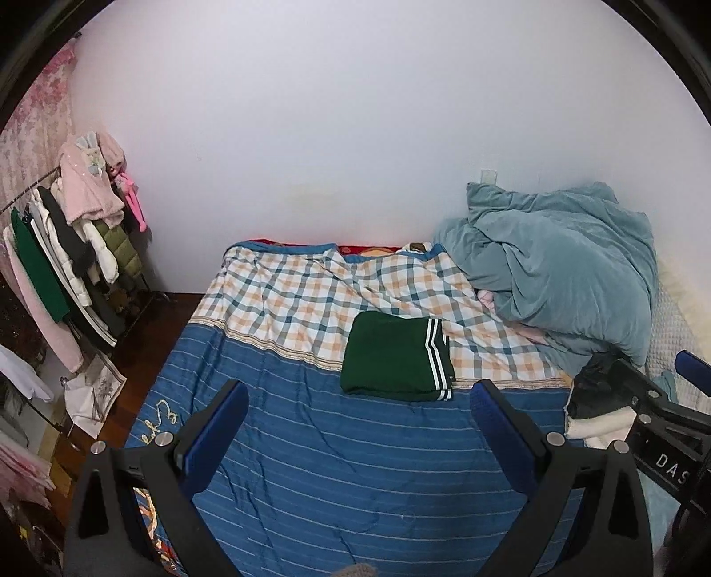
Prompt: The checked sheet at (306, 302): less than 40 centimetres from camera? (Y/N)
If something is missing from the image, reply can't see it.
Response: N

Prompt: depth of the spot at (463, 433)
In centimeters, please.
Response: 61 centimetres

Prompt: Identify the one closer to the camera: the spot at (318, 417) or the blue striped cover at (355, 462). If something is missing from the image, reply can't see it.
Response: The blue striped cover at (355, 462)

